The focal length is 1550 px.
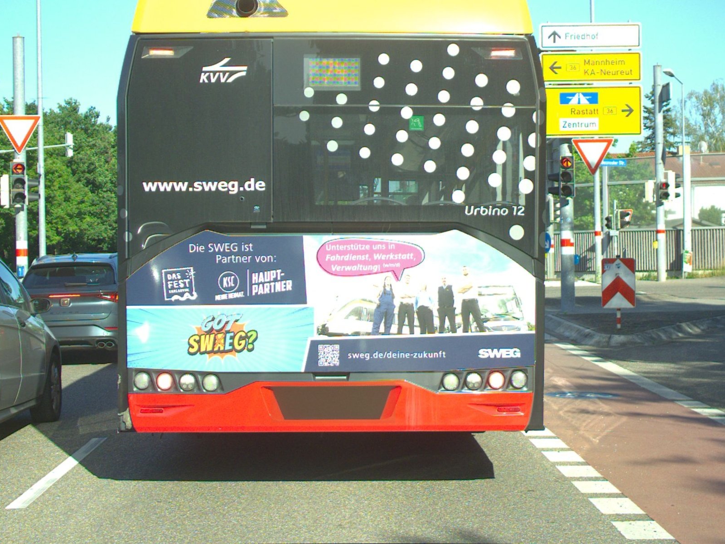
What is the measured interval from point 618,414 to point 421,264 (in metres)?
5.34

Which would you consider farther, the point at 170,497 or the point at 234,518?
the point at 170,497

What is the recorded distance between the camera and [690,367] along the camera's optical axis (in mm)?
18972

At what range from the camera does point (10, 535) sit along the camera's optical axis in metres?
8.22

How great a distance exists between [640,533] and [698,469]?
7.87 feet

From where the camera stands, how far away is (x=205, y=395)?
909cm

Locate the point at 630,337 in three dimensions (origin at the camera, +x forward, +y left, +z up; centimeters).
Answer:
(2306, -399, -97)

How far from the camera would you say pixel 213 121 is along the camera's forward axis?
9.04 meters

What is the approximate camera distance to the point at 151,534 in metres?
8.15

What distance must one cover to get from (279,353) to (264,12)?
219cm

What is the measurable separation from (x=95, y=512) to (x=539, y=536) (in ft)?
8.30

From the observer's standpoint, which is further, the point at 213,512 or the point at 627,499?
the point at 627,499

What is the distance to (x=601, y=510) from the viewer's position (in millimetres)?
8962

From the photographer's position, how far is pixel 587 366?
19.0 m

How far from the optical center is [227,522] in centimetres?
857

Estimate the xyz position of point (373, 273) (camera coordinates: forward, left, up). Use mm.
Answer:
(9478, -64, -6)

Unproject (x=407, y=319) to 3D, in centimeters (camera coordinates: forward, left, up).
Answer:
(907, -26, -28)

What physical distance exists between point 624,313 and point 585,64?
5.46 meters

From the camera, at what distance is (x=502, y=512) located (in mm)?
8837

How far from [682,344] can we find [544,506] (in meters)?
14.4

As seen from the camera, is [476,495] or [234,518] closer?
[234,518]
